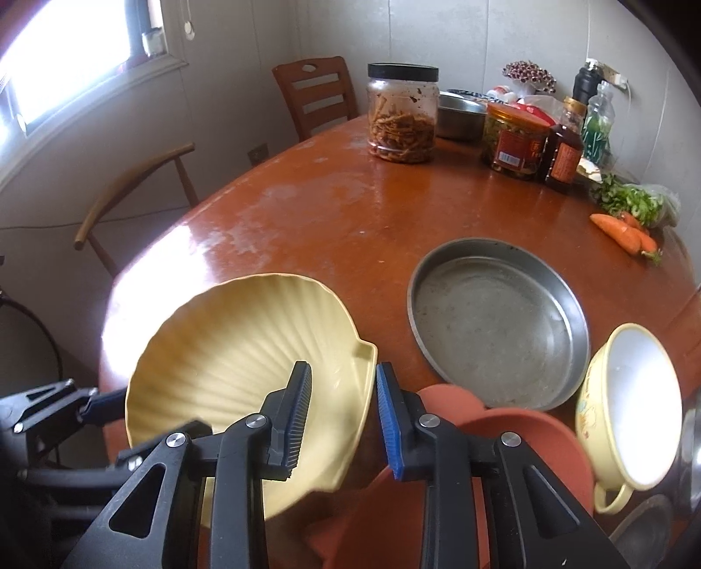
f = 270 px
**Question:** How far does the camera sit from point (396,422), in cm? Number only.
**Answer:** 8.2

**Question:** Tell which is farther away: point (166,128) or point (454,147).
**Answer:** point (166,128)

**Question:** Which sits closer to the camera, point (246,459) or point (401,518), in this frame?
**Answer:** point (246,459)

